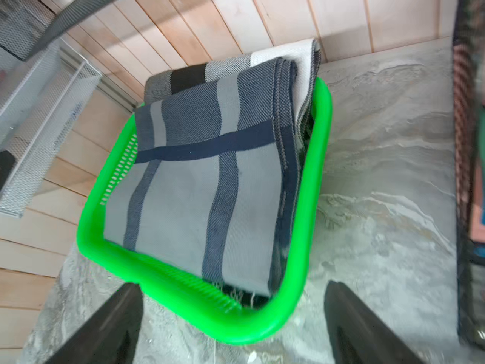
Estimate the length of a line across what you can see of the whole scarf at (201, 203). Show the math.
Physical size ≈ 21.1 cm
Opposite edges: (190, 272), (223, 77)
Size in pixels = √((223 − 190)² + (272 − 77)²) = 198 px
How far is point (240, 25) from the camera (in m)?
0.45
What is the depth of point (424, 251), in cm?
24.0
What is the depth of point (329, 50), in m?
0.42
